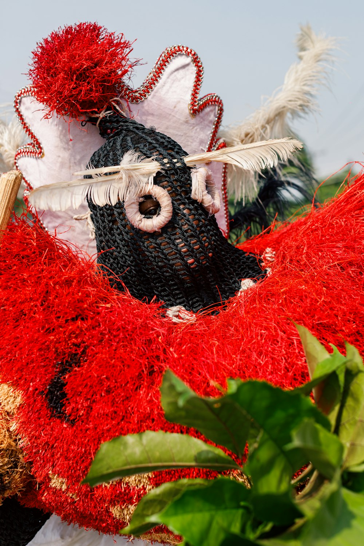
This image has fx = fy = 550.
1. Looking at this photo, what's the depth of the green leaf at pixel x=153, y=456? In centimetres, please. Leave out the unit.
55.0
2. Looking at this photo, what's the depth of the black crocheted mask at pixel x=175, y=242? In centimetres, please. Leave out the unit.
81.5
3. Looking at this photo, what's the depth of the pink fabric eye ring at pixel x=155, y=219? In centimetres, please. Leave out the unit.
79.6
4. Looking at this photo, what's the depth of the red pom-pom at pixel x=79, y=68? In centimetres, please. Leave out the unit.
84.0
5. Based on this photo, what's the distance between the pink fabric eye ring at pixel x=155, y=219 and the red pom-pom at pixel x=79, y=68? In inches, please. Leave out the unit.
10.5
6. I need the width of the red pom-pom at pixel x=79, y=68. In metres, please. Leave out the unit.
0.168
